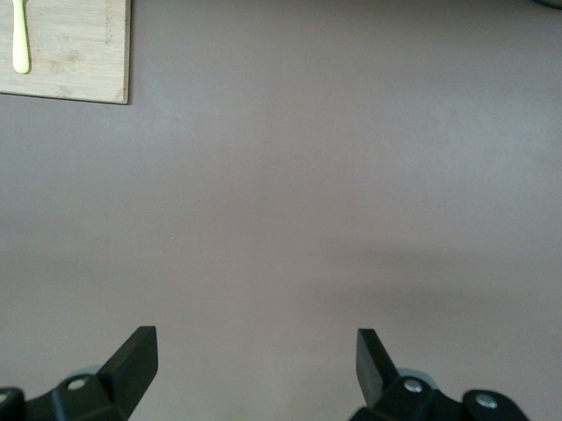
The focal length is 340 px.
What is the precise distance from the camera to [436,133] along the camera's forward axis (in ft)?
1.857

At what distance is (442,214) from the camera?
58.7 cm

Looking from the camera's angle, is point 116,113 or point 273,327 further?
point 273,327

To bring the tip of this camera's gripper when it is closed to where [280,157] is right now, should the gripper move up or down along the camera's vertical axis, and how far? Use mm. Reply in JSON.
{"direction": "up", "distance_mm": 151}

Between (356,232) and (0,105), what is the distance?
63.2cm

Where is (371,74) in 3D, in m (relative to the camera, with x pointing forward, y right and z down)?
(0.551, 0.144, -0.223)

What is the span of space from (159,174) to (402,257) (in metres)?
0.445

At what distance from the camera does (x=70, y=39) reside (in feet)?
1.730

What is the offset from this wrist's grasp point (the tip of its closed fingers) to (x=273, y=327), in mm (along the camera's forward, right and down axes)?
(454, -7, 151)

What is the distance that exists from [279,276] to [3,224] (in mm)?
491

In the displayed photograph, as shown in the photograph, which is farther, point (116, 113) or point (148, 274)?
point (148, 274)

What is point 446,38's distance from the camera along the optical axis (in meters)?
0.542

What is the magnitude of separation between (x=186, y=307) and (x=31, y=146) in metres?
0.380

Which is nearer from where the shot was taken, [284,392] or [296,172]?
[296,172]

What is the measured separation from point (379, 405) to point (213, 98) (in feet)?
1.761

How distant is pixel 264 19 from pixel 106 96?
28.3 centimetres

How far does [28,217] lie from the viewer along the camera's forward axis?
0.585 metres

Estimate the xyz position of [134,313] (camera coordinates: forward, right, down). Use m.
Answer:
(0.613, -0.269, 0.185)

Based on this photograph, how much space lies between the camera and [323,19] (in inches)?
21.15

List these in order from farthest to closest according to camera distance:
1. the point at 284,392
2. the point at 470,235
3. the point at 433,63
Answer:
the point at 284,392
the point at 470,235
the point at 433,63

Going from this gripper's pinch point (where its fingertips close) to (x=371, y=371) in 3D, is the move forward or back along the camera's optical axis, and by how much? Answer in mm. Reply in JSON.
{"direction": "back", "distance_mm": 40}

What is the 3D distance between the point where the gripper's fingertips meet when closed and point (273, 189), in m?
0.427

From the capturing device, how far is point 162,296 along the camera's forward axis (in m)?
0.608

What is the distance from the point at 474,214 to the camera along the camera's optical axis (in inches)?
23.13

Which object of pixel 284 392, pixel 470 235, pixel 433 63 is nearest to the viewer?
pixel 433 63

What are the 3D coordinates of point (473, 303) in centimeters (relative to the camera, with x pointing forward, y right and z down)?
(61.3, 34.6, 16.6)

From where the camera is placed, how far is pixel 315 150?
0.570 meters
